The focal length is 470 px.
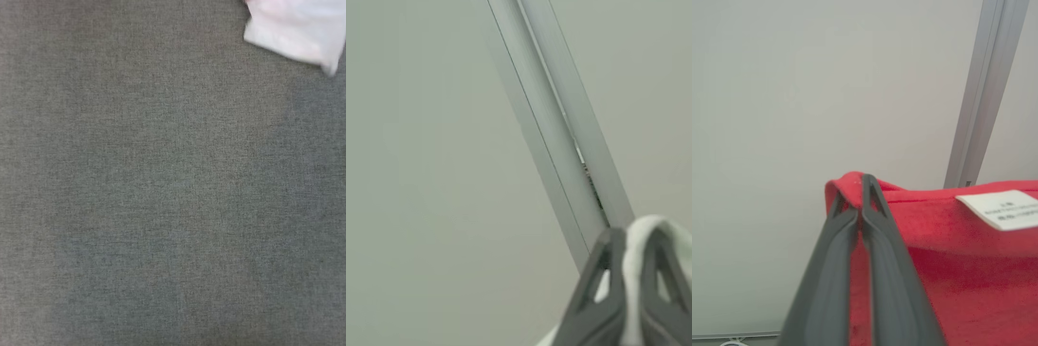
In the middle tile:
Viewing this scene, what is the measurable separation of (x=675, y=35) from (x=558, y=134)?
0.461 feet

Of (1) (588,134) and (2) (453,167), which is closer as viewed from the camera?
(1) (588,134)

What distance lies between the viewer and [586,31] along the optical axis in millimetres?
423

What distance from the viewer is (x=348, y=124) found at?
611 mm

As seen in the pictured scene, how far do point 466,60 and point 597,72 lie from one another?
0.466 feet

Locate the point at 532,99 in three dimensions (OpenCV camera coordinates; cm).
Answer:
(1.4, -6.9, 46.4)

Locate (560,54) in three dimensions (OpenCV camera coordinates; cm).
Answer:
(3.9, -10.8, 44.2)

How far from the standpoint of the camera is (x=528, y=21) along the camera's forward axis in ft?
1.519

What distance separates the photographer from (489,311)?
20.05 inches

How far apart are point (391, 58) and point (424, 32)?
56mm

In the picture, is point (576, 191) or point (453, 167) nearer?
point (576, 191)

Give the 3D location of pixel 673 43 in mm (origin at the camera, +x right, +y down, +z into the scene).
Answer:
(125, -107, 375)

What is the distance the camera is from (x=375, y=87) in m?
0.578

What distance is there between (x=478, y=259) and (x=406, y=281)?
11.4 cm

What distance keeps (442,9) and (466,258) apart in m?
0.254

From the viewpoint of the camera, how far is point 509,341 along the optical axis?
0.497m

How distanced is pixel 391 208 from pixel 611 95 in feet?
0.986

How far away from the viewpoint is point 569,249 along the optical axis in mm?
446

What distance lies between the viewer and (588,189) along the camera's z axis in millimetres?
438

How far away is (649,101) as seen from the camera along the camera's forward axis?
0.391 metres
